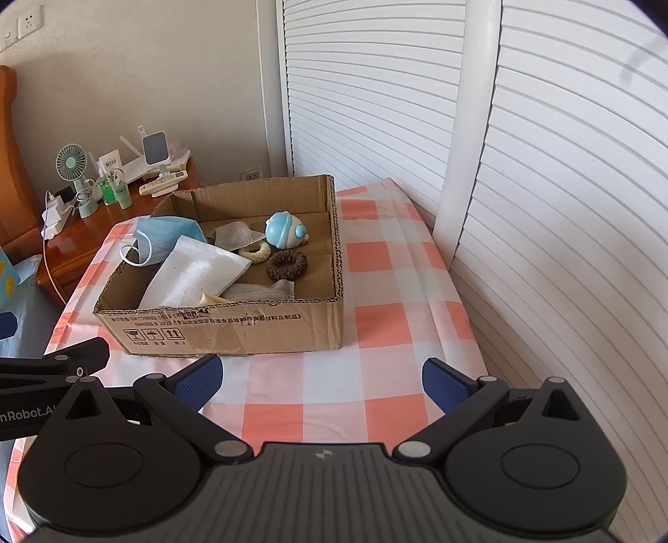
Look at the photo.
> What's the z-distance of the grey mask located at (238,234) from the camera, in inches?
15.3 inches.
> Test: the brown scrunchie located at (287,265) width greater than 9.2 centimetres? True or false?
False.
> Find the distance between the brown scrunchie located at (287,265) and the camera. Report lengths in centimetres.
37.4 centimetres.
